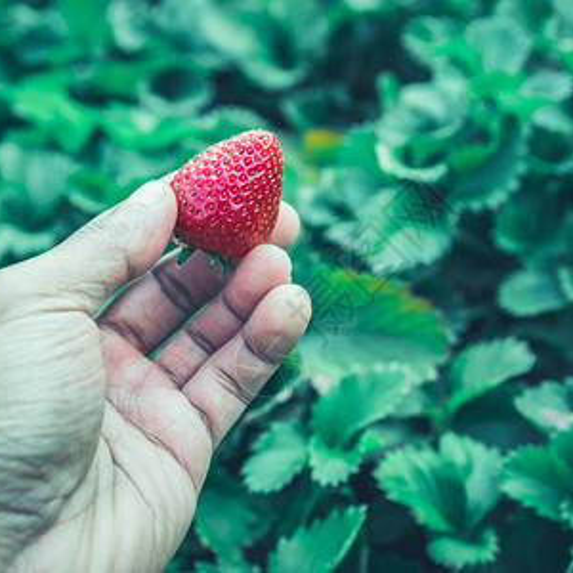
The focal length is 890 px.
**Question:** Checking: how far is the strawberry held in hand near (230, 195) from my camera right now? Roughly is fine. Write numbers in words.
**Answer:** Twenty-six centimetres.

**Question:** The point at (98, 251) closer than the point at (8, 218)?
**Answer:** Yes.

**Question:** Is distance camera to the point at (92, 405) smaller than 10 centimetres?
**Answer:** No.

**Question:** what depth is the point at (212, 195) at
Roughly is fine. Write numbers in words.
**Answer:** Twenty-six centimetres.

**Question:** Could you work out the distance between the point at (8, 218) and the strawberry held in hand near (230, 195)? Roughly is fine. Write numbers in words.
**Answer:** Sixteen centimetres.

